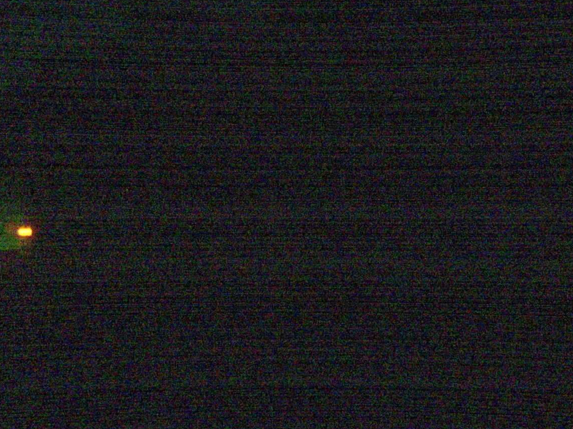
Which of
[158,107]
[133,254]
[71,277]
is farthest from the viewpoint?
[158,107]

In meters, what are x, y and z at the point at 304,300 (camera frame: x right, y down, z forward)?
(0.36, 1.59, 9.49)

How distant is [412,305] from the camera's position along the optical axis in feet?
29.5

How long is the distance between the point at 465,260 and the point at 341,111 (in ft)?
38.3

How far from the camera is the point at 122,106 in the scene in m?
33.7

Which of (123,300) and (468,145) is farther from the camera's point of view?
(468,145)

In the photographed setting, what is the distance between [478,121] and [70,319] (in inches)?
560

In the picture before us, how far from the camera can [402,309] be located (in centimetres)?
847

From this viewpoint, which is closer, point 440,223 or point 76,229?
point 440,223

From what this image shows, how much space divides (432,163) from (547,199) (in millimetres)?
4169

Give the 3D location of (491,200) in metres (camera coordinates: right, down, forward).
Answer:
(6.32, -0.39, 14.96)

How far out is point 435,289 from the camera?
1118 cm

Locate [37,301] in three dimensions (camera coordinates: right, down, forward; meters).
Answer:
(-4.72, 1.60, 9.57)

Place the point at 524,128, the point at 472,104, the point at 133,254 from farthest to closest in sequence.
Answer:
1. the point at 133,254
2. the point at 472,104
3. the point at 524,128

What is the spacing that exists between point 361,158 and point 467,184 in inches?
165

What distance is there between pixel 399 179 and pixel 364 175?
2167 millimetres

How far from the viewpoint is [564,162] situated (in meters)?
13.4

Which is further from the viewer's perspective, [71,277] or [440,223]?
[440,223]

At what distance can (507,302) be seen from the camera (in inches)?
362

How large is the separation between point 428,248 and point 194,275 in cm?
741

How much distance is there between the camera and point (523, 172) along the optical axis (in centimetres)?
1442

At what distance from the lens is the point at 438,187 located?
17718 mm

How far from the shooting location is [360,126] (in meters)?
21.3
